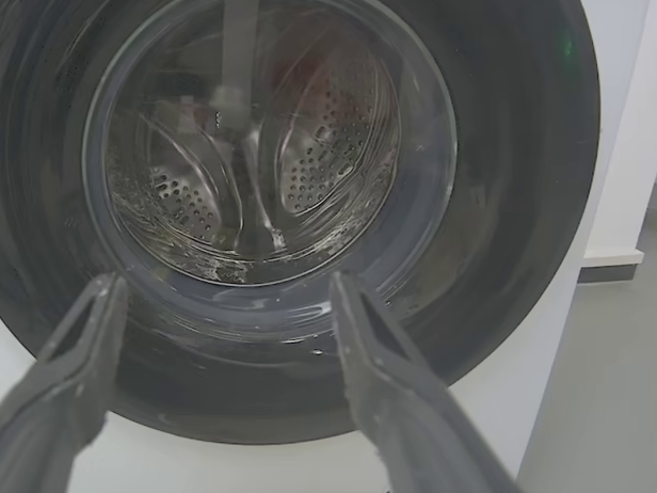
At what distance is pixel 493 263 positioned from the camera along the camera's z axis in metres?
0.464

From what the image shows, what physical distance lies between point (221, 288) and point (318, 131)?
0.585ft

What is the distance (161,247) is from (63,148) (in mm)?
134

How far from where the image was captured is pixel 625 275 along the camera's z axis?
4.437ft

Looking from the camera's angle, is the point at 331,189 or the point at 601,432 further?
the point at 601,432

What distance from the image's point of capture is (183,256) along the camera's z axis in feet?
1.612

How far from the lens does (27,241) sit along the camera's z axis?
0.376m

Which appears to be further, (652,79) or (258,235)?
(652,79)

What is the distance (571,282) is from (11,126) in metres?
0.513

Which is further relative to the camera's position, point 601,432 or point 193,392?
point 601,432

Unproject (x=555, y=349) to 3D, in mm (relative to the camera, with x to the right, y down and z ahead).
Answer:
(229, 106, 578)

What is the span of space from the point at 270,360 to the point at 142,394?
0.120 meters

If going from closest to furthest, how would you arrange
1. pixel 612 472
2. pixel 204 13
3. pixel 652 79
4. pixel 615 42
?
pixel 204 13 < pixel 615 42 < pixel 612 472 < pixel 652 79

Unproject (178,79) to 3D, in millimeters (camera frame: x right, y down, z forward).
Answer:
(-122, -137, 414)

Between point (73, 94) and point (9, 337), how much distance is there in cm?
22.7

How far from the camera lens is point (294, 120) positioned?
466mm

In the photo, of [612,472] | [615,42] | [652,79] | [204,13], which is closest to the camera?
[204,13]

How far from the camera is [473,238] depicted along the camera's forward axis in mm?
461

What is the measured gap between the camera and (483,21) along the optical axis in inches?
15.12

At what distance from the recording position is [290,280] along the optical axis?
1.741 ft

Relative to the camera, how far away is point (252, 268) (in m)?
0.519

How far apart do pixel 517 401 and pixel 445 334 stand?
0.182m

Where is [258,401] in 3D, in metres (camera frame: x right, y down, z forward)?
(-0.065, 0.144, 0.480)
